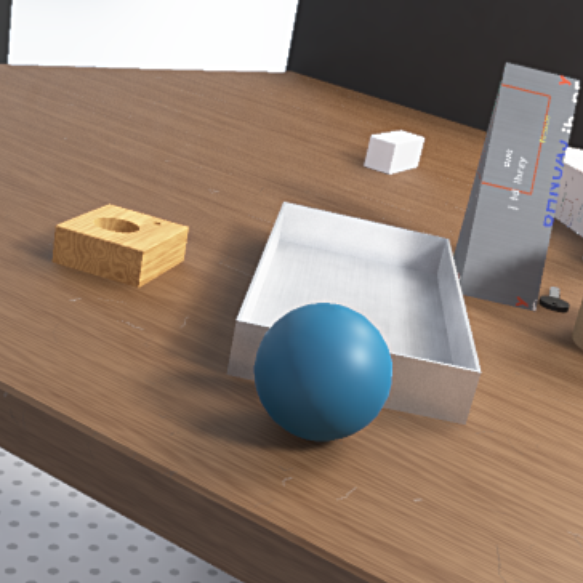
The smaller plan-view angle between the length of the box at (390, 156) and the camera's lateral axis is 61°.
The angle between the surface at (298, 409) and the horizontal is 77°.
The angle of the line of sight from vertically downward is 71°.
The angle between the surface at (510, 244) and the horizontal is 59°.
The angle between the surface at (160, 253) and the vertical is 1°.
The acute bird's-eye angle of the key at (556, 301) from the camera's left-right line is 74°.
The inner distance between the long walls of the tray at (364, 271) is 10.9 centimeters.
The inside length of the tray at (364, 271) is 22.2 centimeters.
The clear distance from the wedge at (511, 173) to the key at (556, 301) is 0.5 centimeters.
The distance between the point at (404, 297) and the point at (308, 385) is 23.5 centimeters.
